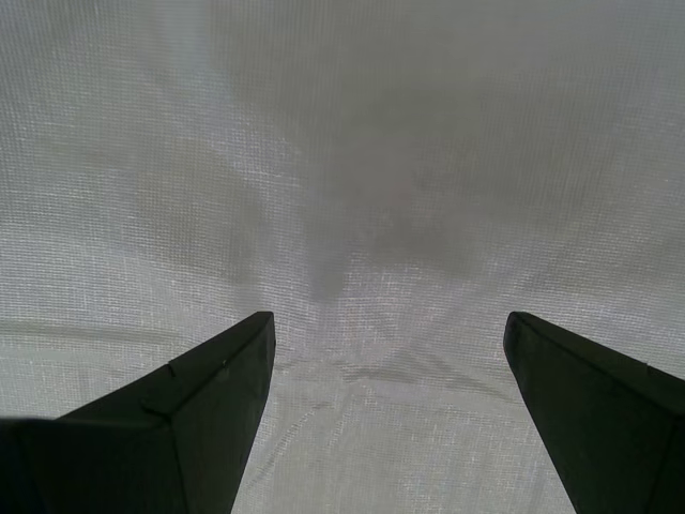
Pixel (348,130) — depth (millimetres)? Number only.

112

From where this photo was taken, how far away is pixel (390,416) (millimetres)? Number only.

132

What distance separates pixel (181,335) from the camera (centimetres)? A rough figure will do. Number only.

13

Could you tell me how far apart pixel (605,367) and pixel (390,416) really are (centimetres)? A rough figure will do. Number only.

7

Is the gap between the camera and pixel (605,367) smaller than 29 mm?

Nope

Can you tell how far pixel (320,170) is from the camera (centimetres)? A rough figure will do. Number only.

11

